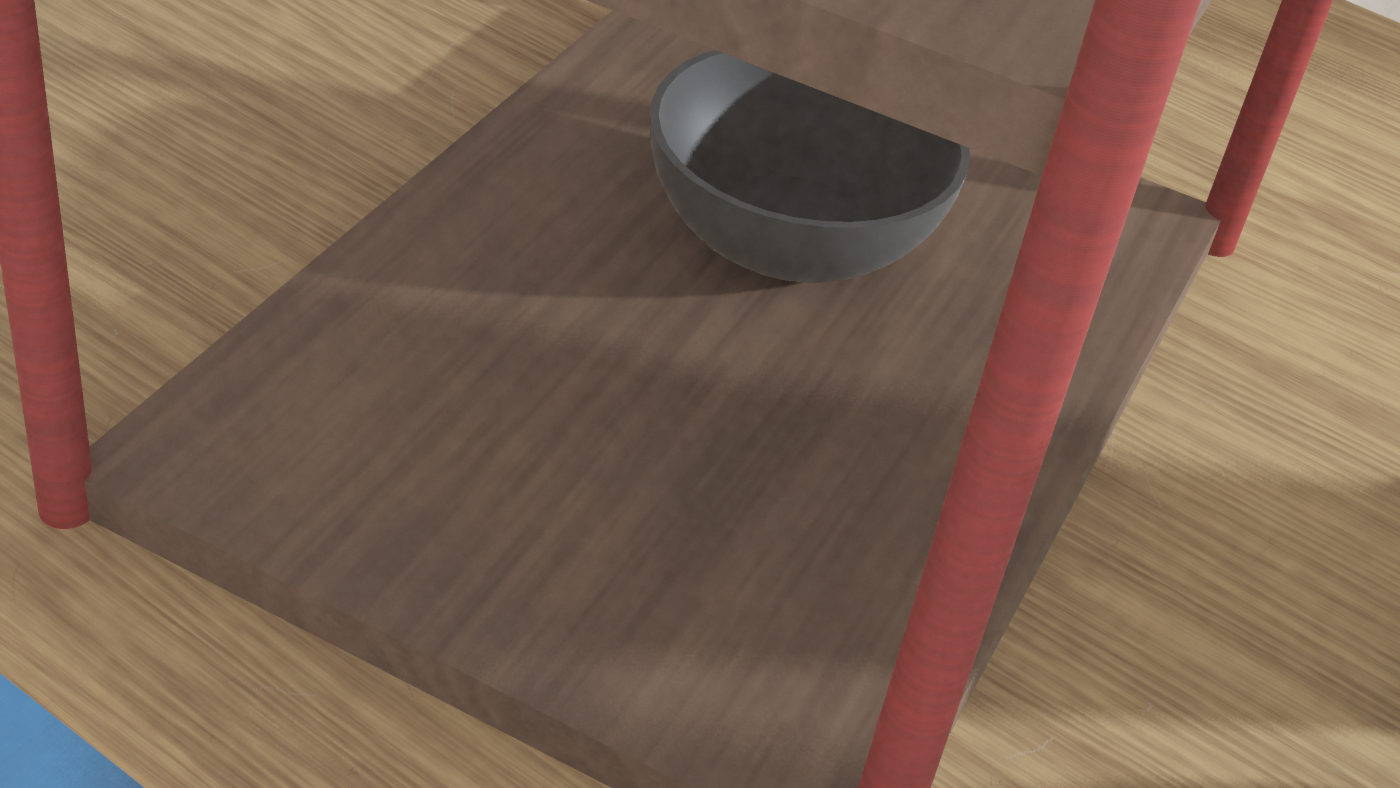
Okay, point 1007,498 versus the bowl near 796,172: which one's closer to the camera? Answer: point 1007,498
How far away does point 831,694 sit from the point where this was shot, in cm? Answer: 50.5 centimeters
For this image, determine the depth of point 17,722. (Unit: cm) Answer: 122.0 centimeters
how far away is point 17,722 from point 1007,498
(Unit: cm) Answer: 101.0 centimeters
